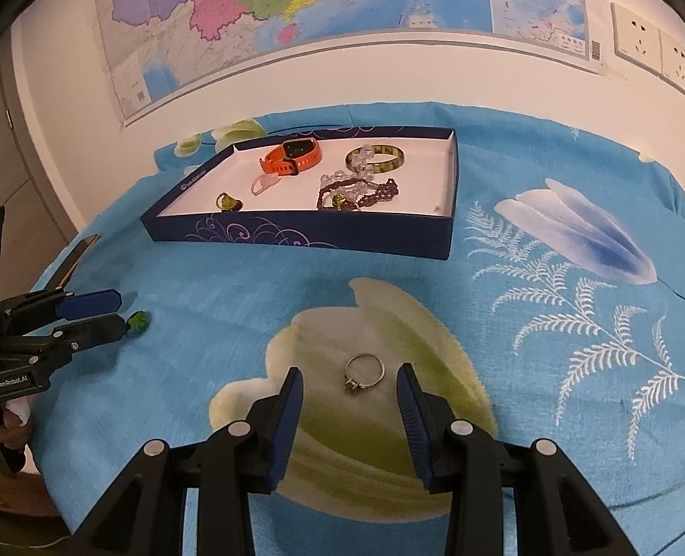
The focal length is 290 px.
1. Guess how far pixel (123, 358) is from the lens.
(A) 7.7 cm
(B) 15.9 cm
B
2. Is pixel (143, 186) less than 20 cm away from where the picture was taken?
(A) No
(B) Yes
A
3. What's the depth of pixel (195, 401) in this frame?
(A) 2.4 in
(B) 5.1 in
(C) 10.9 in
B
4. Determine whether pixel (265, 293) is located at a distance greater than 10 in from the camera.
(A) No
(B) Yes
A
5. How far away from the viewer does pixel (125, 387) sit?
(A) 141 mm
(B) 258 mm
A
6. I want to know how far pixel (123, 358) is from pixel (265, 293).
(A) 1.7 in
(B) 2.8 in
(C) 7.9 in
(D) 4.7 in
D
